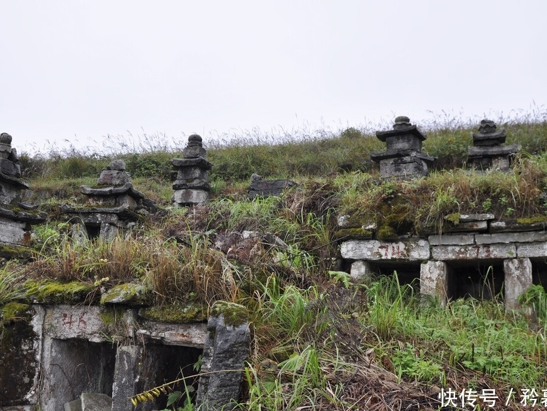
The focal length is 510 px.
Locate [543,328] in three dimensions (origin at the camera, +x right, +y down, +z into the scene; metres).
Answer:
(2.65, 1.21, 5.11)

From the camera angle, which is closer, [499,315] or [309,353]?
[309,353]

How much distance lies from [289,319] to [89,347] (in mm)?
2307

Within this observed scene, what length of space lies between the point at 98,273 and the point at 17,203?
403cm

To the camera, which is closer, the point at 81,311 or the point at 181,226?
the point at 81,311

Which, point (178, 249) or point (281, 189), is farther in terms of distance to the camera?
point (281, 189)

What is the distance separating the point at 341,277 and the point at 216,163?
383 inches

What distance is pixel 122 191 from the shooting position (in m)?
8.93

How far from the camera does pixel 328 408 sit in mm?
3523

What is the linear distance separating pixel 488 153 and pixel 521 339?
573cm

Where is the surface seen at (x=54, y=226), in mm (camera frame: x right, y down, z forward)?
(-4223, 402, 9771)

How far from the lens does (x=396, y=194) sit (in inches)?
267

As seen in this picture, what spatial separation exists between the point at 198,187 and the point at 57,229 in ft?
9.22

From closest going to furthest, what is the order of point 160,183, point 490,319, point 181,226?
1. point 490,319
2. point 181,226
3. point 160,183

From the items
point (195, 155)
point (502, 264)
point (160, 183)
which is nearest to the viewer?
point (502, 264)

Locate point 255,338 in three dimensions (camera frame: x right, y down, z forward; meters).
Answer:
(-0.14, 1.06, 4.10)

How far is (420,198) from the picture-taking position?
6.56 metres

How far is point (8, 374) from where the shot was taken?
4656 millimetres

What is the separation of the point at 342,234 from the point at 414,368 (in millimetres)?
2846

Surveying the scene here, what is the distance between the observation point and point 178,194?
10.6m

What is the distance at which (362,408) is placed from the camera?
353 cm

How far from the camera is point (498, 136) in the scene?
949cm

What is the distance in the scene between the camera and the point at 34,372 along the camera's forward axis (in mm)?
4754
